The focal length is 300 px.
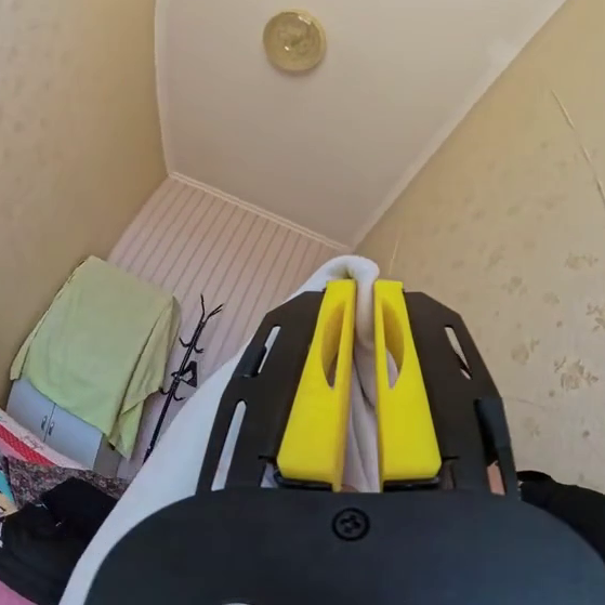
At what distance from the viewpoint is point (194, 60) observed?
1.950 m

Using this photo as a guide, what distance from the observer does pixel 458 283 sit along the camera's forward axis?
4.214ft

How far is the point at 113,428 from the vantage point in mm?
2102

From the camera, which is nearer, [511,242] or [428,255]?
[511,242]

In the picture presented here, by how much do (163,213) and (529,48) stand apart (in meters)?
3.597

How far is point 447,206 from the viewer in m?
1.627

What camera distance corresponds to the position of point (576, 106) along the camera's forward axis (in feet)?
2.415

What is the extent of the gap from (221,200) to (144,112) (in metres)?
1.338

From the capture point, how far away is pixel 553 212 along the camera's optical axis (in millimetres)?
811

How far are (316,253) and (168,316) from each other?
1.745 meters

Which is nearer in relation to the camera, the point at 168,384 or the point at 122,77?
the point at 122,77

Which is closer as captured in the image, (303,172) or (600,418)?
(600,418)

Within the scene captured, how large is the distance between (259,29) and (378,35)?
83.1 centimetres

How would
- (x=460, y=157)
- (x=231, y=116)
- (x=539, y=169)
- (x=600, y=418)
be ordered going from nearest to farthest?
(x=600, y=418)
(x=539, y=169)
(x=460, y=157)
(x=231, y=116)

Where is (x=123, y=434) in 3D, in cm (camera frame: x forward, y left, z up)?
(224.1, 152.6, -108.4)

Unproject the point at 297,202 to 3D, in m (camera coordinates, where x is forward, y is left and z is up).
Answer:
(3.185, 0.079, 1.059)

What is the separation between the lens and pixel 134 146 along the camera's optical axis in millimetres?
2467

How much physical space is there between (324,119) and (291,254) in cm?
155.9

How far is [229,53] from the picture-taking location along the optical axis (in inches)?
72.47

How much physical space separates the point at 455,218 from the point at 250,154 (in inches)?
82.27

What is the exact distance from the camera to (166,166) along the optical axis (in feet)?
10.394

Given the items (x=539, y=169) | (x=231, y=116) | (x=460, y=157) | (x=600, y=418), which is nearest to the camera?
(x=600, y=418)

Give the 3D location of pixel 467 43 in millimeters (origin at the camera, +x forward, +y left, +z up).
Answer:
(1281, -940, 1621)
